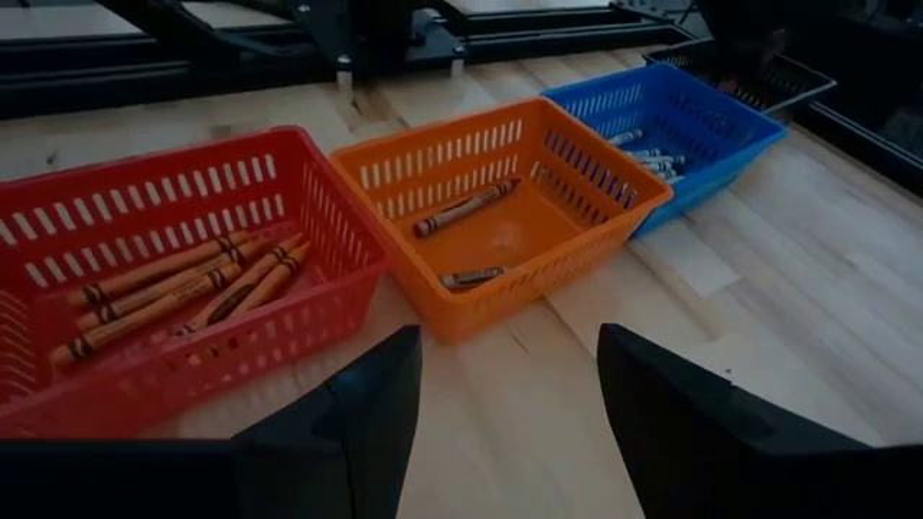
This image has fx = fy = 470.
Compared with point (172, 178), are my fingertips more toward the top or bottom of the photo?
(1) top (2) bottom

2

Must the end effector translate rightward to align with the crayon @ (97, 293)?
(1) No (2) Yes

1

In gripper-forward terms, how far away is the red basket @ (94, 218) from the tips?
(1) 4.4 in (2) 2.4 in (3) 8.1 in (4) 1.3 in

1

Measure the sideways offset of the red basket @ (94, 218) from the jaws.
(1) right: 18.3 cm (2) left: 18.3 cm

2

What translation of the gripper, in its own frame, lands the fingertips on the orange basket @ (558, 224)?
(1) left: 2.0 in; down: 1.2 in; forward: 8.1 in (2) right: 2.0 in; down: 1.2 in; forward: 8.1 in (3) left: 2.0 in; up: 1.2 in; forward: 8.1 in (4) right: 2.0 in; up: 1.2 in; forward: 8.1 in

2

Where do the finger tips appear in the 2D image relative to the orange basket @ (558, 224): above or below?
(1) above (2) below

2

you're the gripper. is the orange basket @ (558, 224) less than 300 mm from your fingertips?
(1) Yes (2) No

1

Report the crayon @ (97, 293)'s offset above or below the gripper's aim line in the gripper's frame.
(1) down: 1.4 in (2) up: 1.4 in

1

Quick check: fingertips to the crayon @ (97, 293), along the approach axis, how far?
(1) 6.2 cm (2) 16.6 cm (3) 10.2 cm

3

